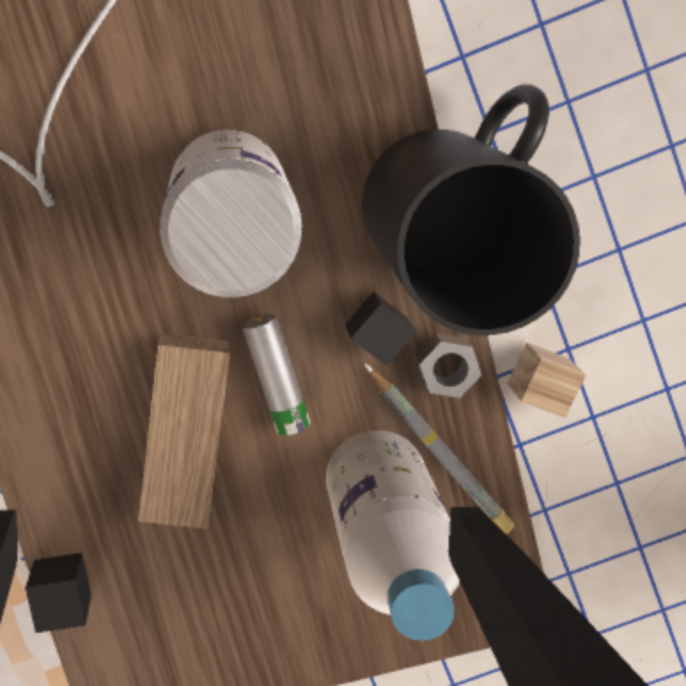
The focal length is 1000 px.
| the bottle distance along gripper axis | 12.1 inches |
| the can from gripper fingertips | 11.6 inches |
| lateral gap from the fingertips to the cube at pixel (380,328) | right by 4.1 inches |
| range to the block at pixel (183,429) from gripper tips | 16.8 inches |
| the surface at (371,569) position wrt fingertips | right by 3.4 inches, then down by 7.5 inches, then forward by 11.9 inches |
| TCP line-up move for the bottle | right by 3.9 inches, then down by 6.8 inches |
